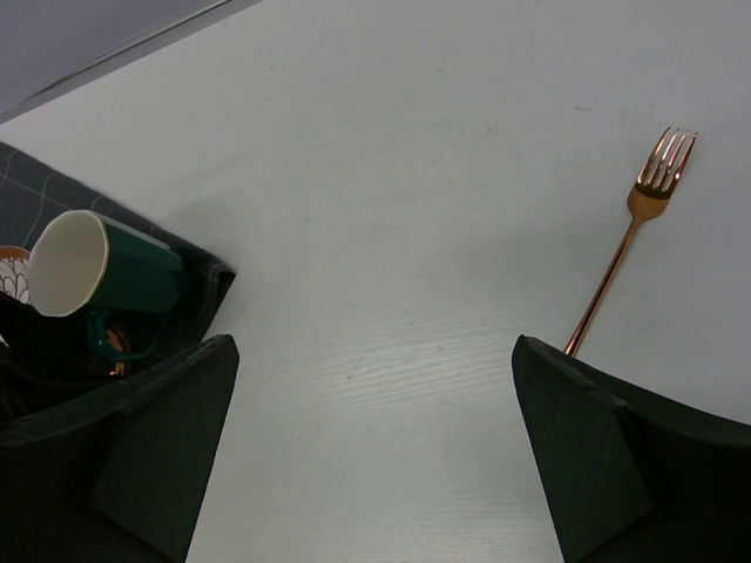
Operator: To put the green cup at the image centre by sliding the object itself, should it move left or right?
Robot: right
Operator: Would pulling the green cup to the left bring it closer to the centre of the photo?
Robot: no
